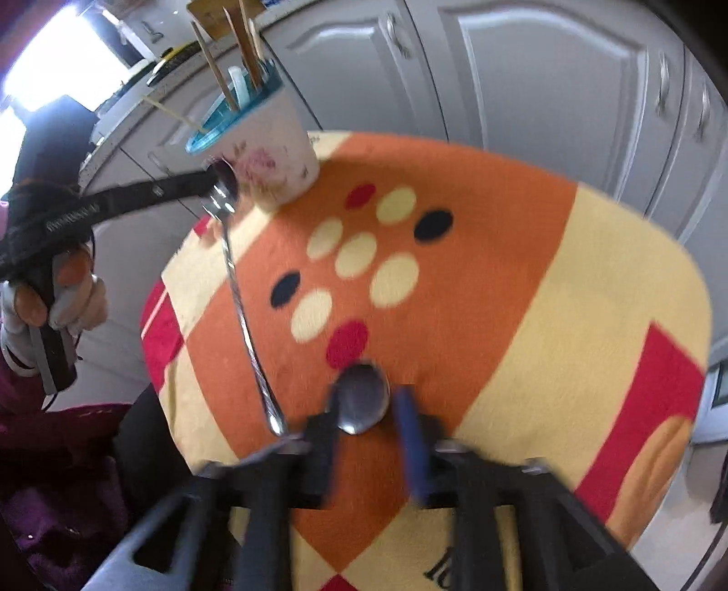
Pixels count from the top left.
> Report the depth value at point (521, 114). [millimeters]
Approx. 328 mm
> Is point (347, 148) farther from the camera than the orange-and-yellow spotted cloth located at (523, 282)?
Yes
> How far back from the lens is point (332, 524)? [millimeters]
Approx. 137 mm
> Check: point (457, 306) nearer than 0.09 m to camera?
No
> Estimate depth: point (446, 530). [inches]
Approx. 4.6 in
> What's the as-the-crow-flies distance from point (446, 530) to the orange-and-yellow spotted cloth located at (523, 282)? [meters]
Approx. 0.153 m
